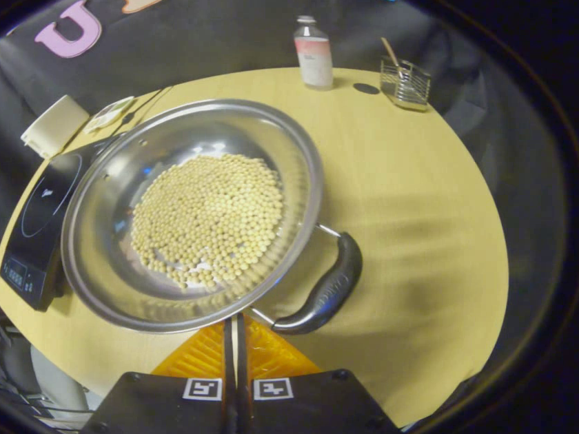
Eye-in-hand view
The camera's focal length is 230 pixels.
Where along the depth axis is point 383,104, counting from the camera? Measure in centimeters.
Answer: 35.1 cm
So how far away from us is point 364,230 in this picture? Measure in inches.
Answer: 8.8 in
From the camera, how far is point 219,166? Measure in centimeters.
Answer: 24.7 cm
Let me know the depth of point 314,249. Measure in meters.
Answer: 0.216 m
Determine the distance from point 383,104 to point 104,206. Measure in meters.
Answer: 0.500 m
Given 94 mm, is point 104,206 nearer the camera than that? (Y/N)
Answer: N
